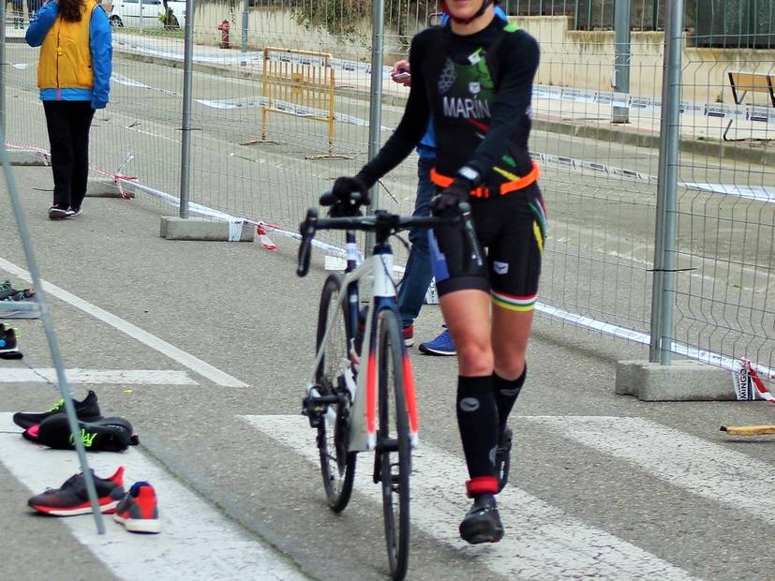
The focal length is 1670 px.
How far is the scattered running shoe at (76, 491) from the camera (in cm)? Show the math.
Edges: (27, 503), (125, 488)
Physical span across the line of sight ≈ 34.7 cm
Apparent span = √((125 − 27)² + (503 − 488)²) = 99 px
Depth = focal length × physical span / apparent span = 1670 × 34.7 / 99 = 585.3 cm
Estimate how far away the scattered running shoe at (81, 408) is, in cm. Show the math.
Edges: (14, 424), (98, 398)
Physical span across the line of sight ≈ 35.8 cm
Apparent span = √((98 − 14)² + (424 − 398)²) = 88 px
Depth = focal length × physical span / apparent span = 1670 × 35.8 / 88 = 679.4 cm
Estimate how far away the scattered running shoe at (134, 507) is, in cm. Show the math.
Edges: (137, 481), (137, 533)
Physical span across the line of sight ≈ 17.5 cm
Apparent span = 533 − 481 = 52 px
Depth = focal length × physical span / apparent span = 1670 × 17.5 / 52 = 562.0 cm
